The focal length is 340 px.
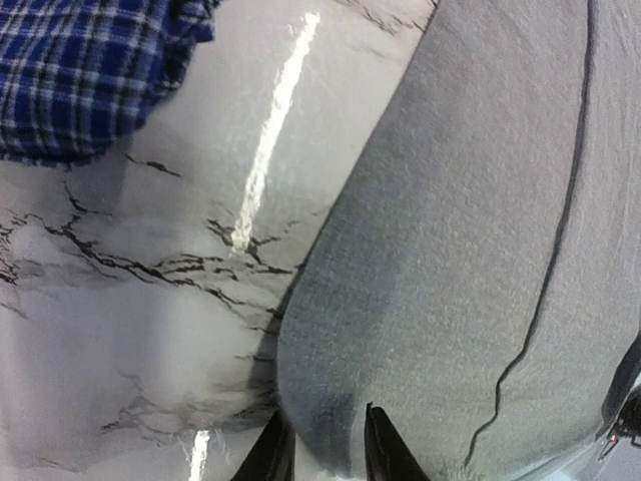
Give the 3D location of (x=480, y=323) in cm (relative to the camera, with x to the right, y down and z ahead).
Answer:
(5.8, 2.9, 11.8)

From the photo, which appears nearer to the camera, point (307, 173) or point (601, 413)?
point (307, 173)

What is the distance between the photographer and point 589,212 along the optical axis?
0.462 ft

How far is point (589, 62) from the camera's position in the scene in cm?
12.3

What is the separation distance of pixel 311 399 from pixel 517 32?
0.510ft

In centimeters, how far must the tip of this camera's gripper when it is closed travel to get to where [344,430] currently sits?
1.6

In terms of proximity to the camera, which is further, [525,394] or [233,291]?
[525,394]

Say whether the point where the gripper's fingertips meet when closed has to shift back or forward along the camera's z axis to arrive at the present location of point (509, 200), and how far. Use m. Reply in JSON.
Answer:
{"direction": "forward", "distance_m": 0.020}

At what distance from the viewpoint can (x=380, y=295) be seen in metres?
0.098

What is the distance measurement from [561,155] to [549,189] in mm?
19

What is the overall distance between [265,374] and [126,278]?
4.6 centimetres

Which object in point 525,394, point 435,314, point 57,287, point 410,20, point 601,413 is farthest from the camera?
point 601,413

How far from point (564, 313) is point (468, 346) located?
0.077 m

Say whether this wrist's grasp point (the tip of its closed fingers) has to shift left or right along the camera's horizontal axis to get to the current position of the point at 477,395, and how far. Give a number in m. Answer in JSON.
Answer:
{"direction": "right", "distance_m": 0.064}

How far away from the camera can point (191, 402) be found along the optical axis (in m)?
0.083

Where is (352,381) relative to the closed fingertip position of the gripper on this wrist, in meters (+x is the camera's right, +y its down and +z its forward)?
(0.007, -0.011, 0.008)

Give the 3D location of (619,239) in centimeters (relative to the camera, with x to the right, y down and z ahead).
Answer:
(19.4, -0.5, 16.6)

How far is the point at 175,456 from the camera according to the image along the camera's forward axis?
84 mm

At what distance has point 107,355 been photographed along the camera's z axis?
0.235 ft

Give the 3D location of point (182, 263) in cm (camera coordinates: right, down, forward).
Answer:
(-3.4, 0.4, 7.6)

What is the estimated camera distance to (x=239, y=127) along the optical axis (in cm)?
7.4

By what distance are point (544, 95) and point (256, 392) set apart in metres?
0.156

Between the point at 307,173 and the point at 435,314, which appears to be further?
the point at 435,314

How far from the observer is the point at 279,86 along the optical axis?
0.248 ft

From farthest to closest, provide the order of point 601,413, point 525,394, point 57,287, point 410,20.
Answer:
point 601,413
point 525,394
point 410,20
point 57,287

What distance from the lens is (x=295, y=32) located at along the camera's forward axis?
0.242 feet

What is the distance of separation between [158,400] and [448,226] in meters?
0.101
